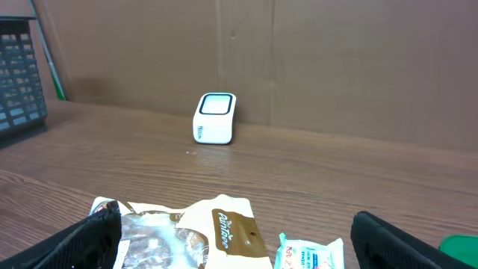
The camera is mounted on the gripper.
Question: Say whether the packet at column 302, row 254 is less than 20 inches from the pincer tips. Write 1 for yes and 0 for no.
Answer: 1

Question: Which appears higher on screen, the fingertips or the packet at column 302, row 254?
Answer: The fingertips

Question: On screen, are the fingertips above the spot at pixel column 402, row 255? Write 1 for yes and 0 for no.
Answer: 1

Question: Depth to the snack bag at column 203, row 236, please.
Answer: About 11 inches

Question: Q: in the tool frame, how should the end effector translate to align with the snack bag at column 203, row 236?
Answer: Left by 2 inches, then down by 6 inches

